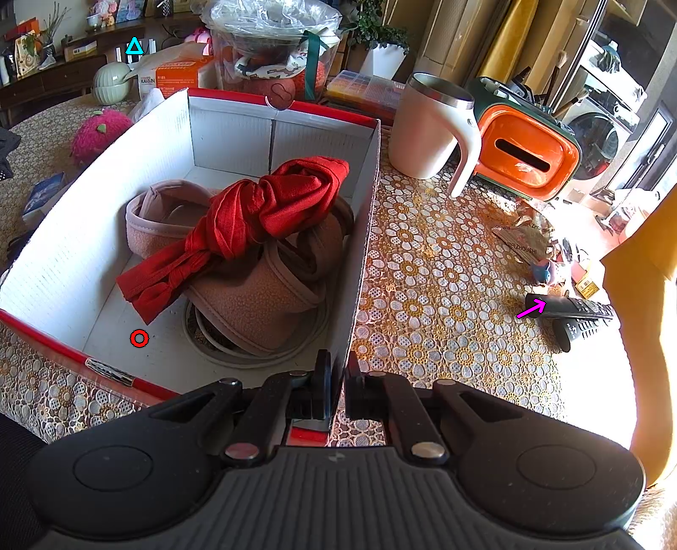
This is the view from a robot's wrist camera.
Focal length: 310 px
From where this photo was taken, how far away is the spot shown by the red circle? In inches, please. about 8.8 inches
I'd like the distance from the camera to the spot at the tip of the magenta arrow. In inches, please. about 11.9 inches
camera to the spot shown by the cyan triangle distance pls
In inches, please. about 46.3 inches
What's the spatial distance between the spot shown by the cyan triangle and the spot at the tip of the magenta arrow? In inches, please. about 86.4 inches
